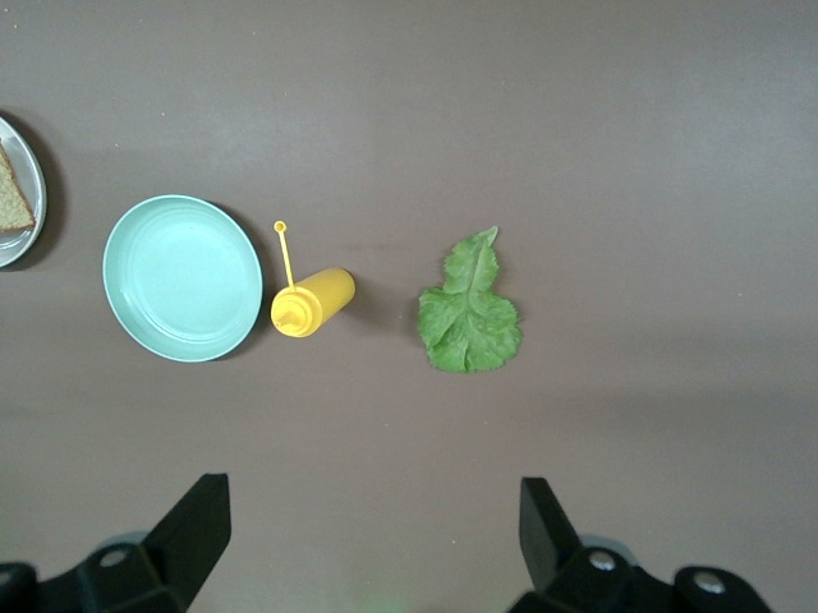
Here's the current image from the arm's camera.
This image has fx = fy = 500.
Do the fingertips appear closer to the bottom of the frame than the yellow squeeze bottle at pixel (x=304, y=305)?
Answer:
Yes
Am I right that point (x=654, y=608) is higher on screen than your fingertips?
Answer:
No
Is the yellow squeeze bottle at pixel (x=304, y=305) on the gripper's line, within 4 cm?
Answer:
No
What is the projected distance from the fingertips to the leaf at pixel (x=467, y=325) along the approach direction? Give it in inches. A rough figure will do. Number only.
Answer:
16
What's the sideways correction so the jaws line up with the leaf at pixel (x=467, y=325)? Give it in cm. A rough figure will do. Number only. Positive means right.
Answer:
8
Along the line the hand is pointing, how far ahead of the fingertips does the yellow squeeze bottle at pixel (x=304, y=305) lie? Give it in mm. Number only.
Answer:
279
